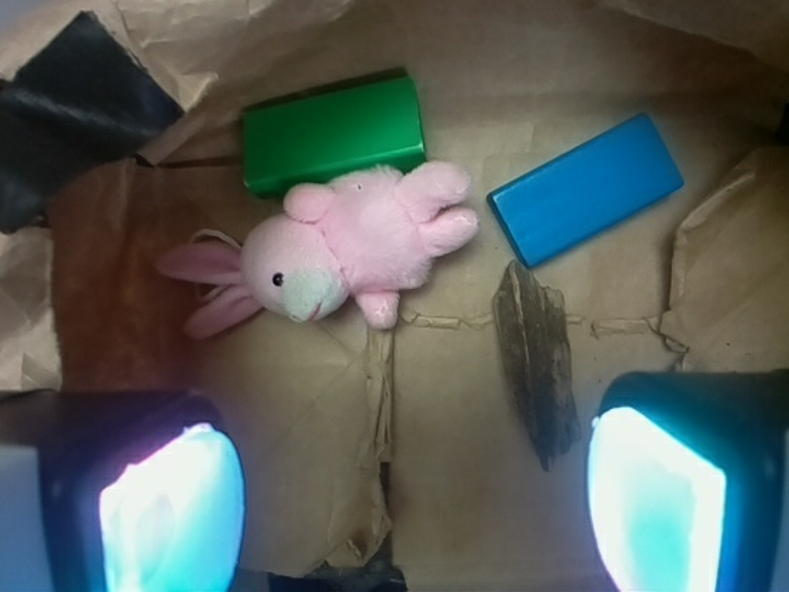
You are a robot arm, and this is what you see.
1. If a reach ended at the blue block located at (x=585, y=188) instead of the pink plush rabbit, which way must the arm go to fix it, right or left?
left
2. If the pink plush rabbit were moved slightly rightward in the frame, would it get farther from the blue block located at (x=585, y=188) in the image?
no
